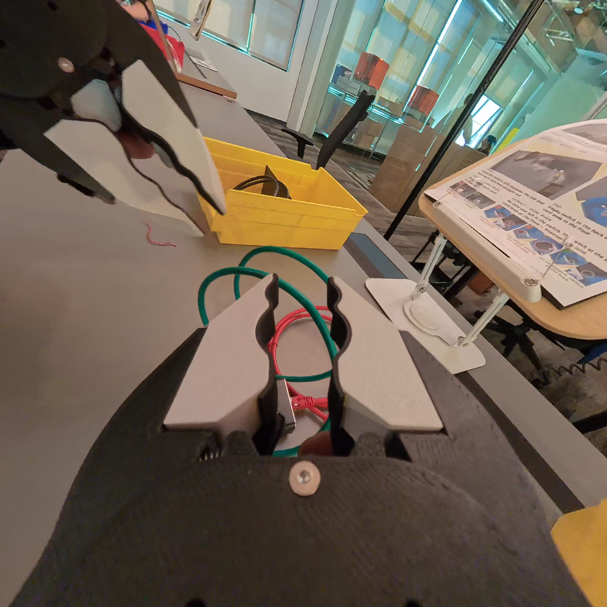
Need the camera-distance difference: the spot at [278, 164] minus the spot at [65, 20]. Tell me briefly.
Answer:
Roughly 44.3 centimetres.
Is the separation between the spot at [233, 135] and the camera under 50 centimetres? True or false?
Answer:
false
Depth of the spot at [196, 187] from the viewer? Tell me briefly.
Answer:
It's 18.4 centimetres away.
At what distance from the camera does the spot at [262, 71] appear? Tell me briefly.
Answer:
415.3 centimetres, roughly.
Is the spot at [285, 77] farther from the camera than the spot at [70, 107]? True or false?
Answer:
true
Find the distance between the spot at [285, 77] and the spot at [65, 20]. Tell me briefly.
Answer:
Close to 561.7 centimetres.
